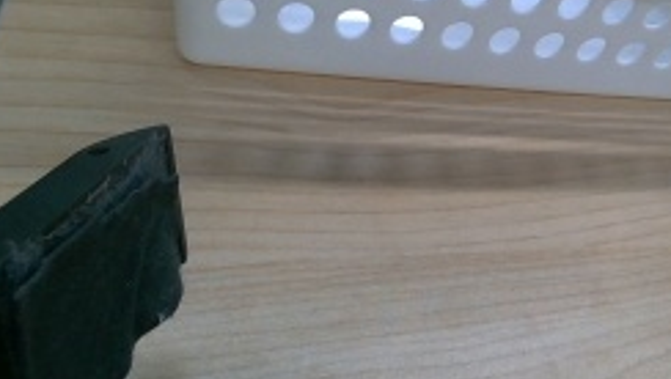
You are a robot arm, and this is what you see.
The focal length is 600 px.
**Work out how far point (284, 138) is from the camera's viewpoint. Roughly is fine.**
The camera is 0.16 m from point (284, 138).

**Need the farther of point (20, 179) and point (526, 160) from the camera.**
It's point (526, 160).

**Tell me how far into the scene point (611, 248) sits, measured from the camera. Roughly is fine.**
Somewhere near 0.15 m.

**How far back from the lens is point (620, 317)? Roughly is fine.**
That's 0.14 m.

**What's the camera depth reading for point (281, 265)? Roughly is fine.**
0.13 m or so.

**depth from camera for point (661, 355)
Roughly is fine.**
It's about 0.14 m away.

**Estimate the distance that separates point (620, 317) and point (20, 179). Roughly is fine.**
About 0.14 m, straight-line.

